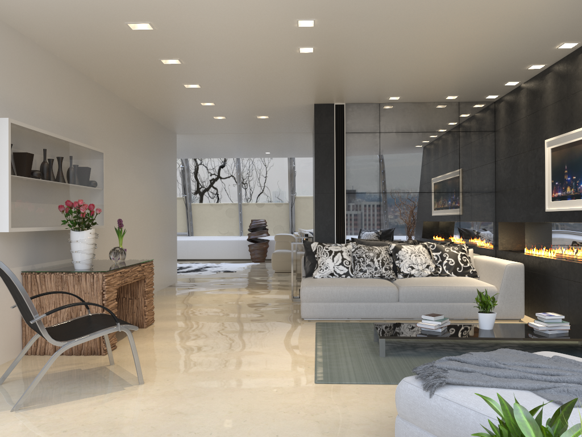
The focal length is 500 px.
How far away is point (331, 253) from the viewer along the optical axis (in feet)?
21.5

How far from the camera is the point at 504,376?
2288 millimetres

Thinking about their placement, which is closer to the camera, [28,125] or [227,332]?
[28,125]

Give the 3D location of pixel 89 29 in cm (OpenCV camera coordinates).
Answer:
(-179, -168, 447)

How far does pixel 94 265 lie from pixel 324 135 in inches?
148

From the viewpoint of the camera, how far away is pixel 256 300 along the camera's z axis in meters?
7.54

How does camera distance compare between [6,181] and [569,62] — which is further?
[569,62]

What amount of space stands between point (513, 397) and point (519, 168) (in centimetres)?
495

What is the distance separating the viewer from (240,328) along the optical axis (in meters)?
5.63

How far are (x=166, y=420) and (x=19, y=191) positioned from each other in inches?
94.9

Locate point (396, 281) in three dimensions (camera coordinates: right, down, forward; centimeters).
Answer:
(132, 80, 633)

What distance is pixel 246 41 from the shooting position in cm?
479

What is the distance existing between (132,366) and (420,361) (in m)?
2.40

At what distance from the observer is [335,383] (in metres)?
3.69

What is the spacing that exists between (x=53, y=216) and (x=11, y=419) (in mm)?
2189

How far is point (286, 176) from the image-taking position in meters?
15.0

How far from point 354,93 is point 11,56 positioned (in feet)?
13.4

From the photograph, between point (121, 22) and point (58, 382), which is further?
point (121, 22)

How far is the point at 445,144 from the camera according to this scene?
7.30 m

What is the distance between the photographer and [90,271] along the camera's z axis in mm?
4511

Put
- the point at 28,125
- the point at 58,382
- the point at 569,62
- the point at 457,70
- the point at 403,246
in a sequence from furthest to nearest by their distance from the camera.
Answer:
the point at 403,246
the point at 457,70
the point at 569,62
the point at 28,125
the point at 58,382

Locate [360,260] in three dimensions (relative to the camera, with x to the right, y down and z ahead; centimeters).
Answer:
(90, 54, 652)

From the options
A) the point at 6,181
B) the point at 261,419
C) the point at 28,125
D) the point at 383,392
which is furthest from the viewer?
the point at 28,125
